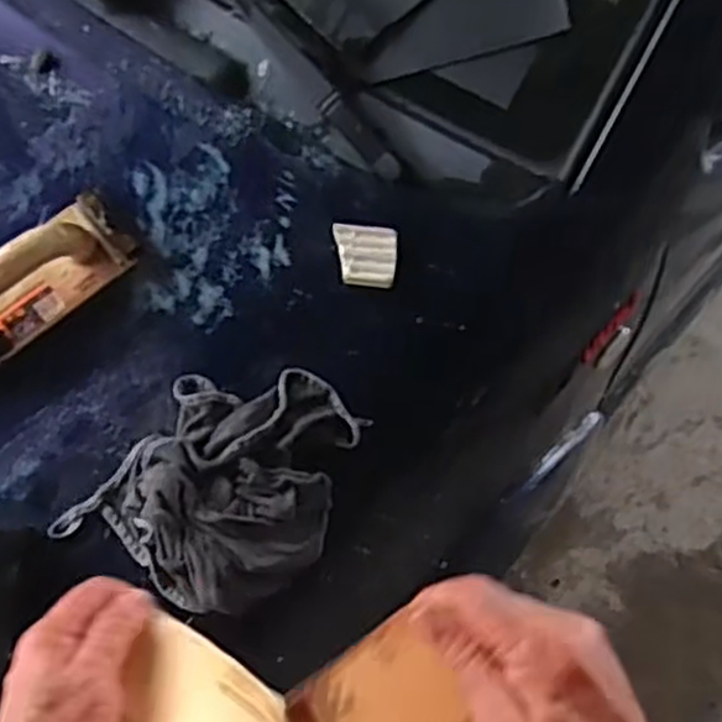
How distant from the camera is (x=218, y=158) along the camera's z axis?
85.1 centimetres

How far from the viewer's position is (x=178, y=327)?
2.583 ft

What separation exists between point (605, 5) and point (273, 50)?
0.33m

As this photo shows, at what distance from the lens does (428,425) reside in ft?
2.73

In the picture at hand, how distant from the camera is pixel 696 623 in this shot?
6.567 feet

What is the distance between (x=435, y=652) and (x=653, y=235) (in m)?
0.67

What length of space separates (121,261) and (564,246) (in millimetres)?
419

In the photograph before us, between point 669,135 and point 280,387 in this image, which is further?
point 669,135

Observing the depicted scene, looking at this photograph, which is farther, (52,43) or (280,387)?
(52,43)

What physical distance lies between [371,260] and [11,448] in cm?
35.4

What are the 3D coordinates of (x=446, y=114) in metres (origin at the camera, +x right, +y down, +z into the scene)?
(0.084, -0.242, 0.893)

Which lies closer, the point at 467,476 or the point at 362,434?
the point at 362,434

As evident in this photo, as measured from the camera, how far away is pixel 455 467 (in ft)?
2.93

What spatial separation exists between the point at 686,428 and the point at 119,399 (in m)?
1.92

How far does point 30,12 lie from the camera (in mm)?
918

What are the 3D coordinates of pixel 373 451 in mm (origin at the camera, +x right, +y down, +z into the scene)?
(11, 81, 787)

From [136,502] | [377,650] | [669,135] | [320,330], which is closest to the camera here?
[377,650]

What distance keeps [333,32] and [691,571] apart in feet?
5.39

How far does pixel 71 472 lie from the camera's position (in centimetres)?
74.2

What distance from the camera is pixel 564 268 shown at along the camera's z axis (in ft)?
2.90

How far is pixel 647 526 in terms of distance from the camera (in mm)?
2215

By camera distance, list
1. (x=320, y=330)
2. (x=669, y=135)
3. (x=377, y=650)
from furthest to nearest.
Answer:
1. (x=669, y=135)
2. (x=320, y=330)
3. (x=377, y=650)

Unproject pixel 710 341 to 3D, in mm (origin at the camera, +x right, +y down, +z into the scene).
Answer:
(971, -51, 2542)
